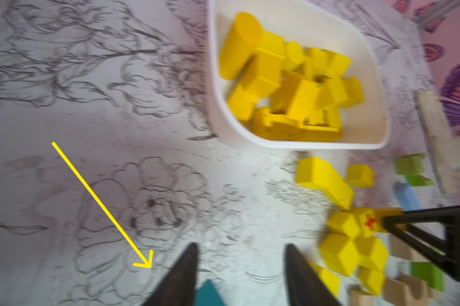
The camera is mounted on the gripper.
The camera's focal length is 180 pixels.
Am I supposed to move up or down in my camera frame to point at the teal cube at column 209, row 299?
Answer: down
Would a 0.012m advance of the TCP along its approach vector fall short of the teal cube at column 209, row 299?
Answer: yep
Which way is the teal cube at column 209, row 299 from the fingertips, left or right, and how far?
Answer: 0.030m to the left
